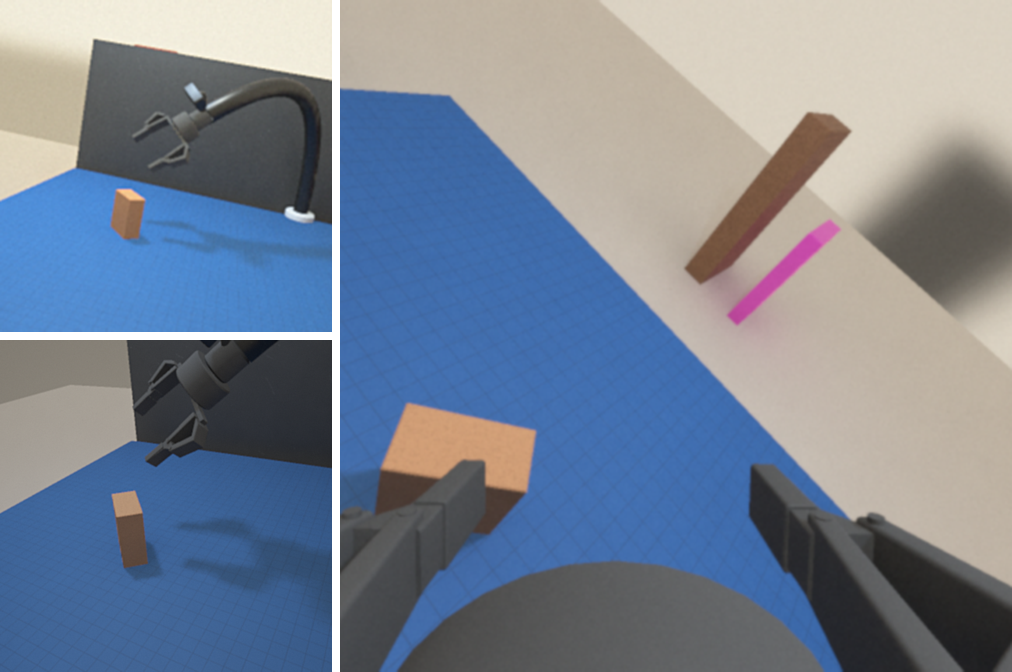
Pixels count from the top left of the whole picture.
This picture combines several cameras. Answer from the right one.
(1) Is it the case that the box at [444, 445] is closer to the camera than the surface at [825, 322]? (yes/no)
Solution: Yes.
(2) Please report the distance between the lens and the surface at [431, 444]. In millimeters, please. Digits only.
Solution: 203
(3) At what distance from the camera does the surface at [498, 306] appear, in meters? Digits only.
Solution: 0.391
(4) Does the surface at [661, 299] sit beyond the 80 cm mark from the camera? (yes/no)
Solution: Yes.
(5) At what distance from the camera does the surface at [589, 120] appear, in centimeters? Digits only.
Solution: 256.6
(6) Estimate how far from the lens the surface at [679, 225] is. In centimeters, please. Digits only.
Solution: 236.1
